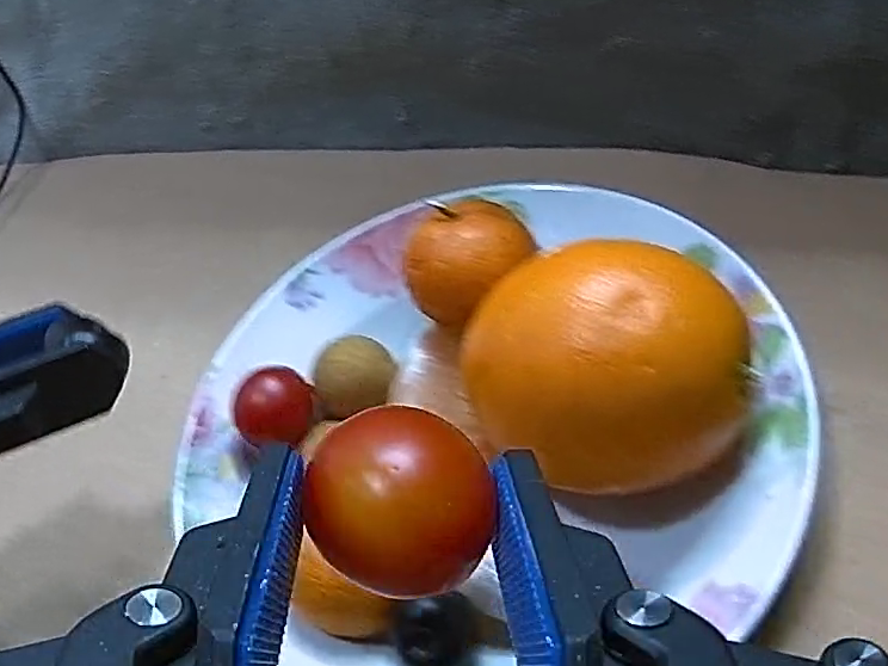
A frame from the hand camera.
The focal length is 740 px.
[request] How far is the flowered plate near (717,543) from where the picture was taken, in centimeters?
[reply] Roughly 16 centimeters from the viewpoint.
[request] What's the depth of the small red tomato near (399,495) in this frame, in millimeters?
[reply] 105 millimeters from the camera.
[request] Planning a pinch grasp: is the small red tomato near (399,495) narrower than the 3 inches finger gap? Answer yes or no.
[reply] yes
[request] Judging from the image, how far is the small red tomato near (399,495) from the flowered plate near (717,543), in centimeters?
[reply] ~10 centimeters
